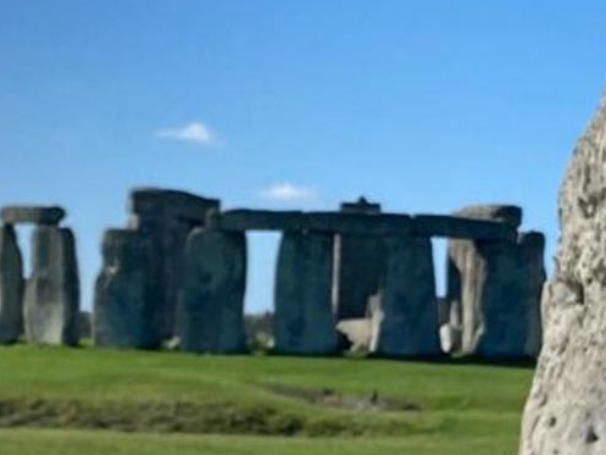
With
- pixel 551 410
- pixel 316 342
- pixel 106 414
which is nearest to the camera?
pixel 551 410

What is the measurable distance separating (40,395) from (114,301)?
1613 cm

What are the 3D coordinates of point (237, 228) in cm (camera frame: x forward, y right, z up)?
(5008, -173, -4)

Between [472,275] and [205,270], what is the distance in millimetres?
7862

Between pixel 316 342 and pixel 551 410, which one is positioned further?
pixel 316 342

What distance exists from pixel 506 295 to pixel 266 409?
18.7 meters

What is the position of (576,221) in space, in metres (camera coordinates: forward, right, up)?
(10.79, 1.56, 0.04)

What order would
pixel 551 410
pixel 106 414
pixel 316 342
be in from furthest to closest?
pixel 316 342, pixel 106 414, pixel 551 410

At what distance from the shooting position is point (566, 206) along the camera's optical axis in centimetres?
1098

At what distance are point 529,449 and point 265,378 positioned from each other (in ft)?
94.0

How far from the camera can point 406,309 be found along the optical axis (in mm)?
49537

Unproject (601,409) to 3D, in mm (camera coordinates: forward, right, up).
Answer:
(9968, 1585, -964)

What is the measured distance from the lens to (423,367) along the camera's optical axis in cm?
4395

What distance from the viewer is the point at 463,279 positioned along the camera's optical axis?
55449 mm

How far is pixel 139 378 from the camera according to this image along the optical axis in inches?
1473

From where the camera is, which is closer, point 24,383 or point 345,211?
point 24,383

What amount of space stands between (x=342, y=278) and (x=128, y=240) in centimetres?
898

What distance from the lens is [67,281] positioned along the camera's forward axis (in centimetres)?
5206

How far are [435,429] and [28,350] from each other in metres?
16.6

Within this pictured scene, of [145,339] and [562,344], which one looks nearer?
[562,344]

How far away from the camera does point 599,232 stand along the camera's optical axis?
34.2 ft

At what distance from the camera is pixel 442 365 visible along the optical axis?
45483 mm

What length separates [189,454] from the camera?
2800 centimetres
